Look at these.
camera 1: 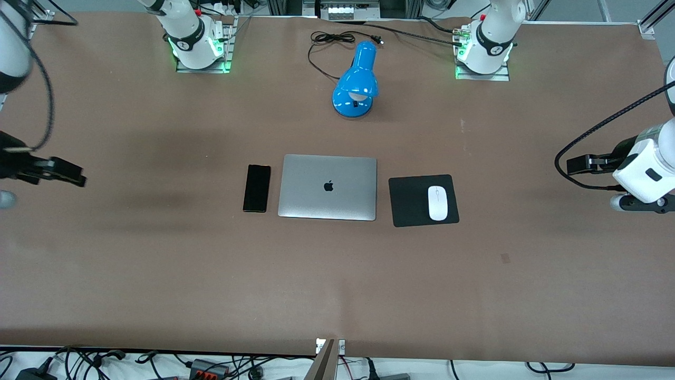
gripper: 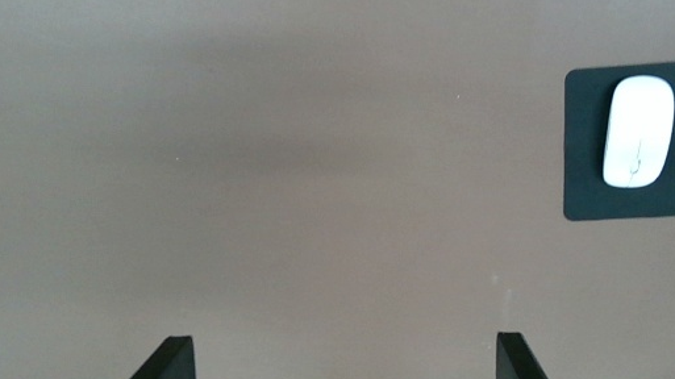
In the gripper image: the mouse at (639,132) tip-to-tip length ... 11.3cm
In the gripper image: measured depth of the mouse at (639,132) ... 48.6cm
